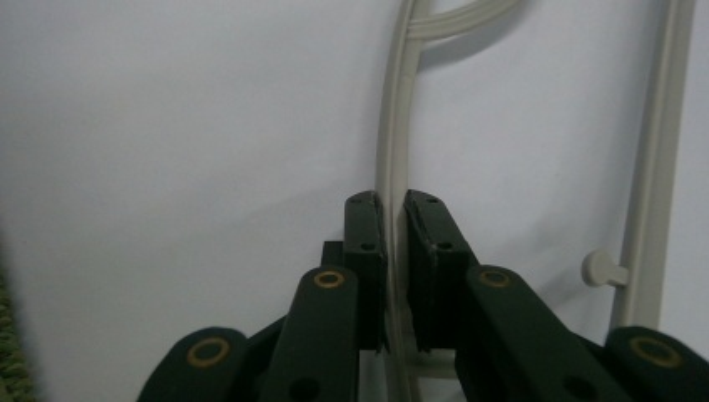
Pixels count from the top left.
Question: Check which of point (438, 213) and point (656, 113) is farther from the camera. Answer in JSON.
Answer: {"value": "point (656, 113)"}

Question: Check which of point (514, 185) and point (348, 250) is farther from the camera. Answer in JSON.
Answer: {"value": "point (514, 185)"}

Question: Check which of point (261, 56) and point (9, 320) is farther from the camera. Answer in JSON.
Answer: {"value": "point (261, 56)"}

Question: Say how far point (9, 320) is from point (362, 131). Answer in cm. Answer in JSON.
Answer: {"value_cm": 11.6}

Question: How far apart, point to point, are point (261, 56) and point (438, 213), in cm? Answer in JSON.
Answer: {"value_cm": 9.0}

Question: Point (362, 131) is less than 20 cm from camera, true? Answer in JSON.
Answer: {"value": true}

